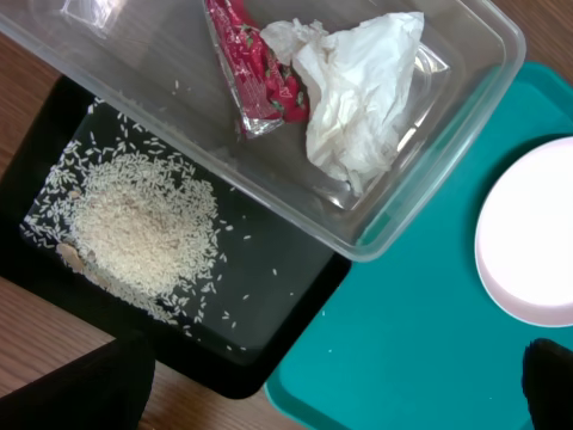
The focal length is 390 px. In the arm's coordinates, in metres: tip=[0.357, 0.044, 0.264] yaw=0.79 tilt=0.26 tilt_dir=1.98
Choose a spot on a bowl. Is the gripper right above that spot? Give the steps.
Bowl: at (571, 215)
Going straight down, the gripper lands at: (310, 191)
Error right in the image ≈ 0.257 m
Error up in the image ≈ -0.023 m
Image right, in the arm's axes = (cos(yaw), sin(yaw)) = (cos(0.79), sin(0.79)) = (0.704, 0.710)
Image up, in the arm's axes = (-sin(yaw), cos(yaw)) = (-0.710, 0.704)
Move = error right × image right + error up × image up = 0.257 × (0.704, 0.710) + (-0.023) × (-0.710, 0.704) = (0.197, 0.166) m
Target = tip + move = (0.357, 0.044) + (0.197, 0.166) = (0.554, 0.210) m
Distance to move = √(0.197² + 0.166²) = 0.258 m
Lined up (within 0.02 m)? 0.258 ≥ 0.02, so no
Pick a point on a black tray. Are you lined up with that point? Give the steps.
Black tray: at (234, 374)
Going straight down, the gripper lands at: (310, 191)
Error right in the image ≈ -0.077 m
Error up in the image ≈ -0.183 m
Image right, in the arm's axes = (cos(yaw), sin(yaw)) = (cos(0.79), sin(0.79)) = (0.704, 0.710)
Image up, in the arm's axes = (-sin(yaw), cos(yaw)) = (-0.710, 0.704)
Move = error right × image right + error up × image up = -0.077 × (0.704, 0.710) + (-0.183) × (-0.710, 0.704) = (0.076, -0.184) m
Target = tip + move = (0.357, 0.044) + (0.076, -0.184) = (0.433, -0.140) m
Distance to move = √(0.076² + (-0.184)²) = 0.199 m
Lined up (within 0.02 m)? 0.199 ≥ 0.02, so no
